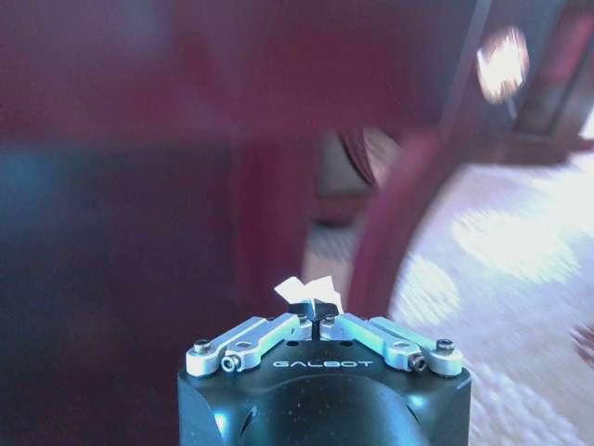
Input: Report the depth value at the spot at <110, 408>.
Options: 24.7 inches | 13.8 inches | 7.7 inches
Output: 24.7 inches
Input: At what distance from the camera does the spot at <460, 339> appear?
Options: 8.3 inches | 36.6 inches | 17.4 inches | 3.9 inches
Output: 36.6 inches
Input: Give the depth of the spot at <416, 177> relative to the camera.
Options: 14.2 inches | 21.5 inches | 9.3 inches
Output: 14.2 inches
